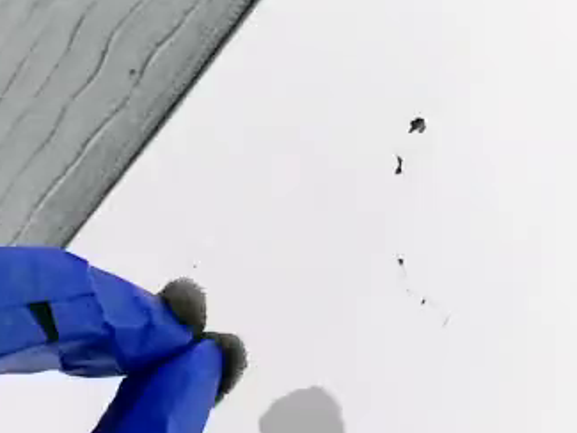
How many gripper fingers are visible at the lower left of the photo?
Two gripper fingers.
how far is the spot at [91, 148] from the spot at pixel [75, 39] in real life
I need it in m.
0.056
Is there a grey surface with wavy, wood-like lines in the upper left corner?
Yes, a grey surface with wavy, wood-like lines is visible there.
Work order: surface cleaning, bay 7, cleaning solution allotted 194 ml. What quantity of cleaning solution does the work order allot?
194 ml.
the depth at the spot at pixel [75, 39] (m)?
0.288
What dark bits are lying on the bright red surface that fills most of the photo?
The surface is white, not red; small dark specks lie on it.
